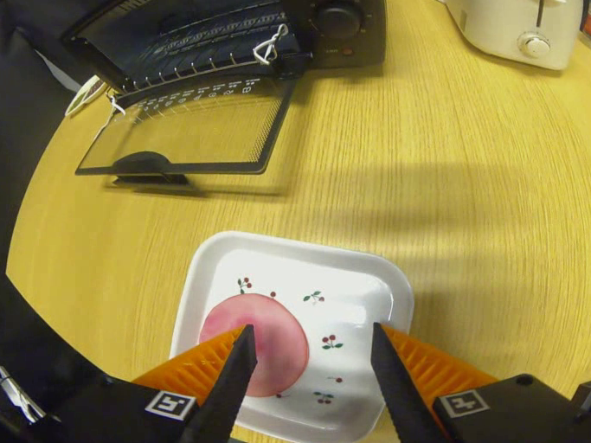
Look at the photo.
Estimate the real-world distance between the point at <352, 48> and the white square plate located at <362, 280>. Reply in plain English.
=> About 190 mm apart.
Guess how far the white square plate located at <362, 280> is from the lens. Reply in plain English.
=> About 152 mm.
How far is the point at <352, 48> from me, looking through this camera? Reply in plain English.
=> 169 mm from the camera.
